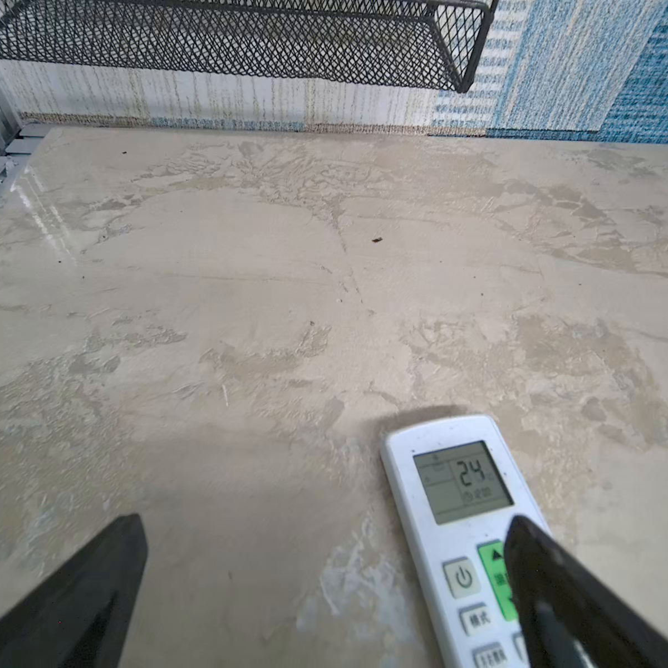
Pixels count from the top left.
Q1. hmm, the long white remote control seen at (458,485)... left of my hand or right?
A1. From what I can see, right.

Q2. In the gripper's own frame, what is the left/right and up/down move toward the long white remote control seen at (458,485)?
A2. It's 59 millimeters right and 39 millimeters down.

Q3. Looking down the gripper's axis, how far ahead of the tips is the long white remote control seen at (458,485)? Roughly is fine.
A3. Roughly 49 millimeters ahead of the tips.

